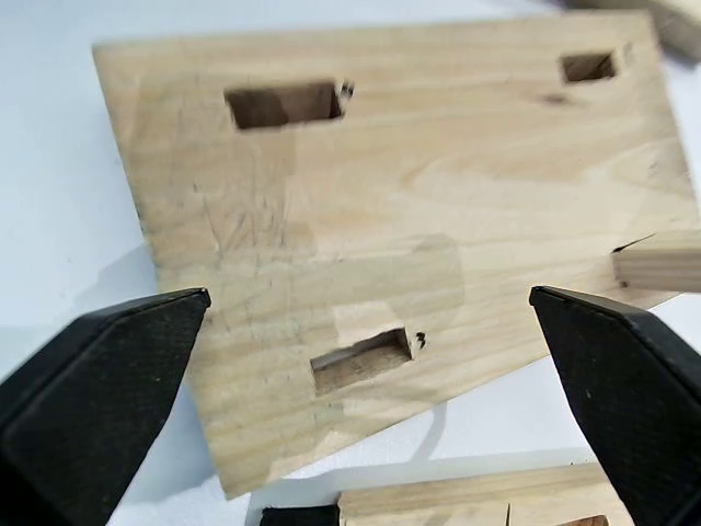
Let me know the depth of the spot at (69, 214). 0.119m
If I'm looking through this camera, how far away is the spot at (213, 129)? 0.110m
So how far away from us is the spot at (420, 306) in this picture? 0.123m
What's the distance from my viewpoint to the spot at (455, 156)? 0.132m
Depth estimate for the spot at (331, 333), please. 0.114m
Give me the depth of the spot at (464, 327). 0.127m
